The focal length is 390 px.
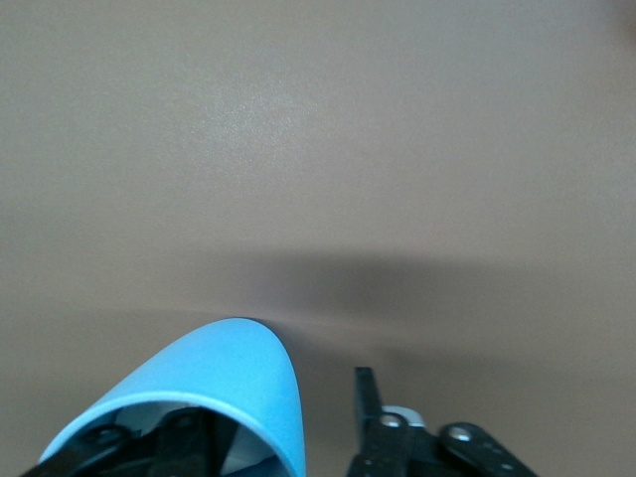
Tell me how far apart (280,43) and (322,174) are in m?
0.068

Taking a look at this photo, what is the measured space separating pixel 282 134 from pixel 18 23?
139 millimetres

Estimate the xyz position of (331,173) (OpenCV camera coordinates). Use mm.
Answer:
(5, -36, 201)

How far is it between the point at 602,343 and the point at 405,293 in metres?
0.118

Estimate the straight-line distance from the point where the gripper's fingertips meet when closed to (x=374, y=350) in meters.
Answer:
0.064

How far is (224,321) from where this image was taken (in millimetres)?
200

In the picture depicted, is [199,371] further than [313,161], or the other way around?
[313,161]

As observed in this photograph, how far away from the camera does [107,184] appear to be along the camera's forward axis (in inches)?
7.83

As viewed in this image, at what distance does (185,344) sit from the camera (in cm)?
15.5

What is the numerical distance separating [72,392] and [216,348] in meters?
0.125

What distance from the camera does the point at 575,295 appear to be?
0.213 m

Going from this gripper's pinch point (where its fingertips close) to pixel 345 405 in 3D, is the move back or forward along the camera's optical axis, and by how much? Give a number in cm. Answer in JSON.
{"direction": "forward", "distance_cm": 5.4}

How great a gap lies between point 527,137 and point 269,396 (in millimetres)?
180

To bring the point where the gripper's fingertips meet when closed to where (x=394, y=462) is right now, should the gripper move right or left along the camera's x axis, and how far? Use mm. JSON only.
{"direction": "right", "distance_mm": 28}

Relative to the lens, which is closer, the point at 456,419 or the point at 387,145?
the point at 387,145

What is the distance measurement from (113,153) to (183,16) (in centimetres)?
7.7

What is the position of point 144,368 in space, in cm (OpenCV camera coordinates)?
(-6.0, 4.3, 13.1)

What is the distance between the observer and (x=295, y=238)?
0.205m

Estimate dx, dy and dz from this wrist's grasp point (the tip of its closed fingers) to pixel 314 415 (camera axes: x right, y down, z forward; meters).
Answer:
(0.007, 0.036, 0.054)

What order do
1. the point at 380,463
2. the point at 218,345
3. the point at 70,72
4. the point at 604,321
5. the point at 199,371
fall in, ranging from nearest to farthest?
the point at 380,463 < the point at 199,371 < the point at 218,345 < the point at 70,72 < the point at 604,321

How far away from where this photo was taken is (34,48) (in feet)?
0.621

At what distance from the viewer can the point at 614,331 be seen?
21.7cm

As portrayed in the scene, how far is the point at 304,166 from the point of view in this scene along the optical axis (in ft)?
0.658

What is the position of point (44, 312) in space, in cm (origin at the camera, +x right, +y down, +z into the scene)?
(-15.0, 3.8, 20.7)

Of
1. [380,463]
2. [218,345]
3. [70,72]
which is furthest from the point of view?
[70,72]

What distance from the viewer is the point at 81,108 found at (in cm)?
19.4

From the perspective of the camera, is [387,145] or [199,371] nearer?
[199,371]
